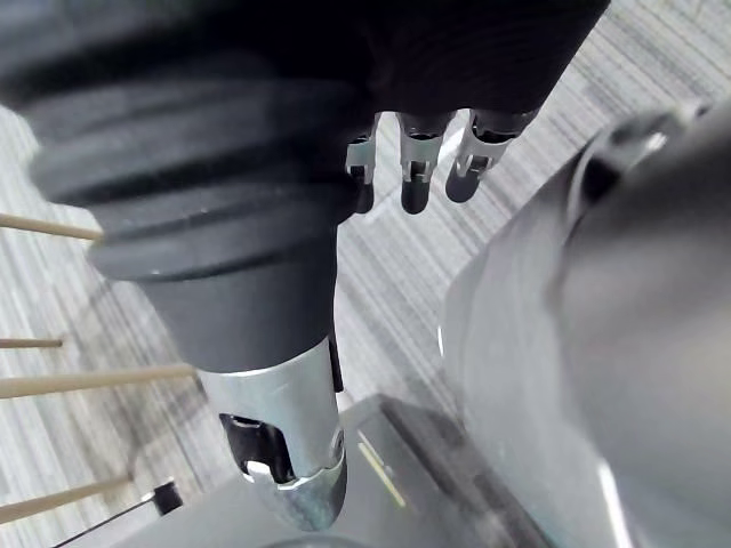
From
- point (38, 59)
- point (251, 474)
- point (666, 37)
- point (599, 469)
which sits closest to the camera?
point (38, 59)

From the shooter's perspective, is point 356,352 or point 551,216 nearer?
point 551,216

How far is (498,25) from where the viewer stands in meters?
0.061

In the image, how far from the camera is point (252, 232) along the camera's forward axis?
49 millimetres

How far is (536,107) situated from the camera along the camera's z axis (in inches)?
3.79

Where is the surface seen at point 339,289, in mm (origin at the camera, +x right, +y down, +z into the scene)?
(-29, 9, 631)

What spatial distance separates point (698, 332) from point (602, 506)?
14.3 centimetres

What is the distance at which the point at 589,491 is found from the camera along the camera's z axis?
168 mm

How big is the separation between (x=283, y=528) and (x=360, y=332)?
0.344 meters

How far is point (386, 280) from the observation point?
604 mm

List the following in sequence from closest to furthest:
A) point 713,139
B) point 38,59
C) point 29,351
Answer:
point 38,59
point 713,139
point 29,351

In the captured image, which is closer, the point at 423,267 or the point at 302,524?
the point at 302,524

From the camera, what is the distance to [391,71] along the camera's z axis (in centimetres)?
6.5

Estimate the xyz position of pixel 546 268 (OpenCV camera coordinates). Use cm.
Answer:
(8.0, -0.7, 14.3)

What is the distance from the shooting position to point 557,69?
0.260 feet

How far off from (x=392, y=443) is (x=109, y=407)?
0.705 m

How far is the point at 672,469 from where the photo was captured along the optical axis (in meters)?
0.113

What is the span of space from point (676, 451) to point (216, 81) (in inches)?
6.23

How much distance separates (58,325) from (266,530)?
0.937 meters

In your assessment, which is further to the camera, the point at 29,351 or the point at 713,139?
the point at 29,351

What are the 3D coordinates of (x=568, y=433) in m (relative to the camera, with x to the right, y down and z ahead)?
(0.107, 0.075, 0.172)

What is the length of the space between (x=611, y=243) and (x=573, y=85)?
60.6 cm

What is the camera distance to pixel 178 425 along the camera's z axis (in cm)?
73.6
